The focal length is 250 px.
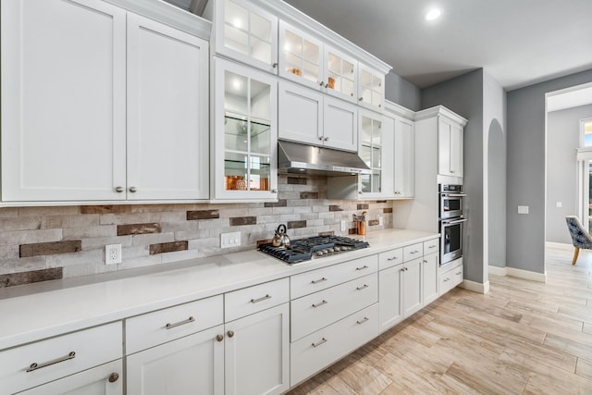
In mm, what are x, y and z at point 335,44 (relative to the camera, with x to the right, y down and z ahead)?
(356, -1382, 2227)

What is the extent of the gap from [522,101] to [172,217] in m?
5.45

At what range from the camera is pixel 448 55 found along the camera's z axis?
10.2 ft

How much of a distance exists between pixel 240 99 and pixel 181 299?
129cm

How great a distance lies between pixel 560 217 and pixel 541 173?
320cm

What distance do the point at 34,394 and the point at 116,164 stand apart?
1.00 m

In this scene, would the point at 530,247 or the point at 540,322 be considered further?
the point at 530,247

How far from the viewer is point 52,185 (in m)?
1.17

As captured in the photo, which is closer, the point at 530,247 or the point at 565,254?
the point at 530,247

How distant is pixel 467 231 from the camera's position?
3.54 meters

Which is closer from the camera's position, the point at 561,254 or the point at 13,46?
the point at 13,46

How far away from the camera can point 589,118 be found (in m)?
5.43

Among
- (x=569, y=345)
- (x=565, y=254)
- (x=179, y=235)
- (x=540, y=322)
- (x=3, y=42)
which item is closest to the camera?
(x=3, y=42)

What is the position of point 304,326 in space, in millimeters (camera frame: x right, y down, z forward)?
(61, 891, 1705)

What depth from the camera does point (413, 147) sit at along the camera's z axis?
3.34 m

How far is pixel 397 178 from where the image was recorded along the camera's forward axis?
3088 millimetres

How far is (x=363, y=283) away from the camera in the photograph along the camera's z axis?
83.1 inches

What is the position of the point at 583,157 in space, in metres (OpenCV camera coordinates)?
(6.39, -0.89, 5.48)

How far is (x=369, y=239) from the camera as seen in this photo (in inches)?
107

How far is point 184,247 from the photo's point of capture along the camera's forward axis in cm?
181

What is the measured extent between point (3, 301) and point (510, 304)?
15.1 ft

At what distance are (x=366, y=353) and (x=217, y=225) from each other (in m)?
1.73

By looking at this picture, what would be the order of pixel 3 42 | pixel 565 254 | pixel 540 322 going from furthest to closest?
1. pixel 565 254
2. pixel 540 322
3. pixel 3 42
